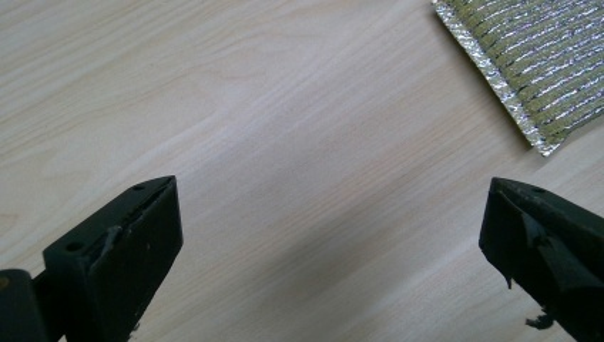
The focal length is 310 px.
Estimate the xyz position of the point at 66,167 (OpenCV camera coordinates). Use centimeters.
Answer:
(-12.6, -0.2, 16.3)

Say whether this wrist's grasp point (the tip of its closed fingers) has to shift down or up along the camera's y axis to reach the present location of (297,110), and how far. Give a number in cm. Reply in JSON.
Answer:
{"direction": "up", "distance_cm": 3.9}

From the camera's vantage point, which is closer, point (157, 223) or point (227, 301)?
point (157, 223)

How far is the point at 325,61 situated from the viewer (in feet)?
0.543

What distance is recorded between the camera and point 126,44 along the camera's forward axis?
6.96 inches

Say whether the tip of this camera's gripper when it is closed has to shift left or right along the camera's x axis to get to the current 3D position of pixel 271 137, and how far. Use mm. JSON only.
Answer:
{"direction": "left", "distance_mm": 25}

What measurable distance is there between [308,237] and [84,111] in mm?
141

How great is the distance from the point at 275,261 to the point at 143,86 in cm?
12.0

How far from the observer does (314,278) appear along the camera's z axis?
5.63 inches

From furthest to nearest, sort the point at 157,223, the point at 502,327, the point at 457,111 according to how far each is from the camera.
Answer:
the point at 457,111 → the point at 502,327 → the point at 157,223

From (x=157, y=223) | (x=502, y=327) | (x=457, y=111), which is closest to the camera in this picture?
(x=157, y=223)

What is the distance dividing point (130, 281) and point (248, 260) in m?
0.082

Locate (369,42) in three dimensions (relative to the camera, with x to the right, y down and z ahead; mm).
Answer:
(36, -70, 166)

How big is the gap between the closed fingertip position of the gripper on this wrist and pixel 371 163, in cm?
4.7

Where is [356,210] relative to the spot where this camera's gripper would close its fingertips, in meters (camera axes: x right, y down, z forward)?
(0.017, 0.011, 0.035)

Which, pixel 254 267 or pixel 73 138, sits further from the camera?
pixel 73 138

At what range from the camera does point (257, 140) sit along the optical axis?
6.27 inches

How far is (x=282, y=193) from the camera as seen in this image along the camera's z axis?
153 mm

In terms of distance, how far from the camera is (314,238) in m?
0.147

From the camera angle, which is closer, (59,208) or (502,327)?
(502,327)

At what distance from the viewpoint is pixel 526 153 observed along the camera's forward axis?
14.8 cm

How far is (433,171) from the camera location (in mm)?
149

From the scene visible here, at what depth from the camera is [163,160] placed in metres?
0.161

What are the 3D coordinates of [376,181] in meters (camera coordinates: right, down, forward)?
(0.036, 0.005, 0.150)

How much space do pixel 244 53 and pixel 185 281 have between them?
12.2cm

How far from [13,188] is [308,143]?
0.517ft

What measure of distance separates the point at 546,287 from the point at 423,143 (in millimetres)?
94
